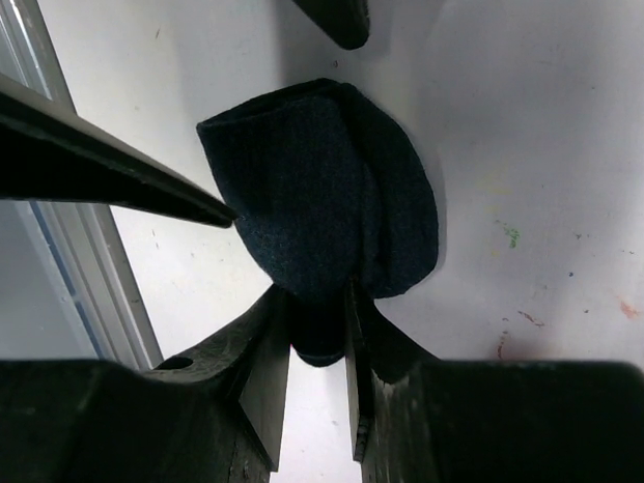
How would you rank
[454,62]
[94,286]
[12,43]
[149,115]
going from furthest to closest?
[94,286] → [12,43] → [149,115] → [454,62]

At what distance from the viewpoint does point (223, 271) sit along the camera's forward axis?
20.9 centimetres

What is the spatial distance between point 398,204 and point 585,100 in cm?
5.7

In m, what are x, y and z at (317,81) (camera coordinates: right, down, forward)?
(-0.001, -0.052, 0.131)

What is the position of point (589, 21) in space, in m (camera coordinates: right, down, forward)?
(0.064, -0.053, 0.094)

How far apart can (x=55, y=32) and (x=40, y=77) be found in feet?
0.098

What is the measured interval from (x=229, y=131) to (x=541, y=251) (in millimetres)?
100

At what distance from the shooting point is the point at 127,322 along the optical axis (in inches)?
11.29

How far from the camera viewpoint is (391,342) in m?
0.087

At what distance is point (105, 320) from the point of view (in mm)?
305

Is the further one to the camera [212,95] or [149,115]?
[149,115]

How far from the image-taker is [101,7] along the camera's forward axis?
174 mm

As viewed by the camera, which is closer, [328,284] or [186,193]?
[186,193]

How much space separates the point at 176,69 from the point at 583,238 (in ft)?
0.528

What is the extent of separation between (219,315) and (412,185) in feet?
0.476

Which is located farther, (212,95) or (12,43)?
(12,43)

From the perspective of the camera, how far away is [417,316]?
159 mm

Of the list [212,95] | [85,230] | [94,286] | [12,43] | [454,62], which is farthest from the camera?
[94,286]

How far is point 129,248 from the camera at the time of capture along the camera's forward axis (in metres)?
0.246

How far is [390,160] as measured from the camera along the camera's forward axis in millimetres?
125

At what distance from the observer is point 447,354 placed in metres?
0.160

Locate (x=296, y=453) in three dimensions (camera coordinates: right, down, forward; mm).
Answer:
(-16, 131, 253)

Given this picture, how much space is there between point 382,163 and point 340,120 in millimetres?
18
